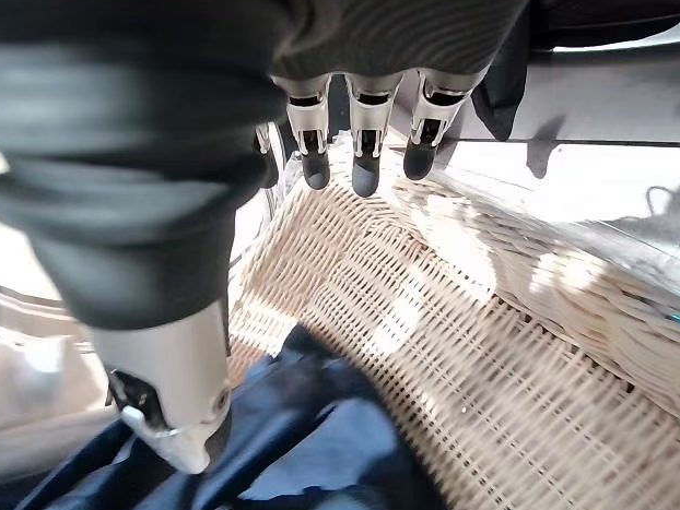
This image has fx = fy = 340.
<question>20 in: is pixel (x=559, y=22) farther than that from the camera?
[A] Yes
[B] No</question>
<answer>B</answer>
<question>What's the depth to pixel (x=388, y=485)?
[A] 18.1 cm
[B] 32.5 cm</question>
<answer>A</answer>
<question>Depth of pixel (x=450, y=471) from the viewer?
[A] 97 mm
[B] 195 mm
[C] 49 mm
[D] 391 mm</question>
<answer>B</answer>
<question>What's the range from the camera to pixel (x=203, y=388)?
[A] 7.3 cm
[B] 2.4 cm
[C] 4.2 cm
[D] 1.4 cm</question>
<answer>A</answer>
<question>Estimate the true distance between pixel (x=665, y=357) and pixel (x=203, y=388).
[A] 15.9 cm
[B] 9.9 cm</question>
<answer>A</answer>
